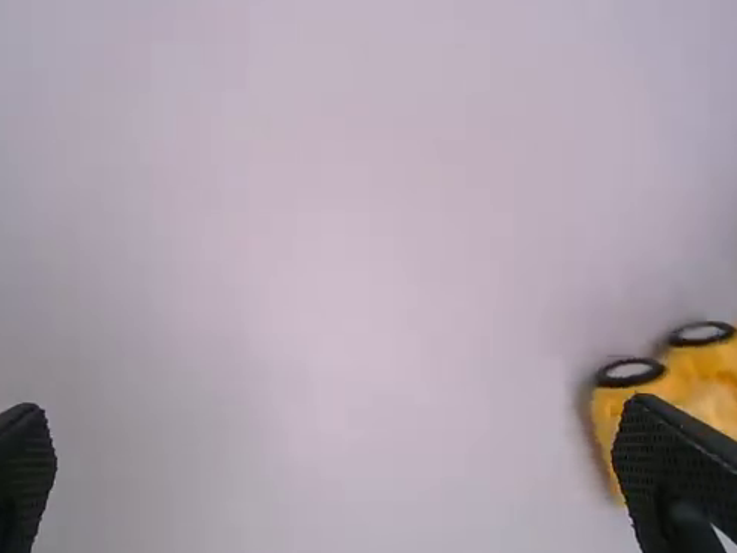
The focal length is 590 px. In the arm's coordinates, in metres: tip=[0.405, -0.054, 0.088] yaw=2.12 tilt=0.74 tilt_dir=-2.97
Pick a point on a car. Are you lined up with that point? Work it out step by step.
Car: pixel (704, 378)
Spot straight below the gripper: (227, 386)
Offset right in the image ≈ 0.204 m
Offset up in the image ≈ -0.002 m
Image right, in the arm's axes = (cos(yaw), sin(yaw)) = (cos(2.12), sin(2.12)) = (-0.522, 0.853)
Image up, in the arm's axes = (-sin(yaw), cos(yaw)) = (-0.853, -0.522)
Move = offset right × image right + offset up × image up = 0.204 × (-0.522, 0.853) + (-0.002) × (-0.853, -0.522) = (-0.105, 0.175) m
Target = tip + move = (0.405, -0.054) + (-0.105, 0.175) = (0.300, 0.121) m
Distance to move = √((-0.105)² + 0.175²) = 0.204 m
Lined up (within 0.02 m)? 0.204 ≥ 0.02, so no
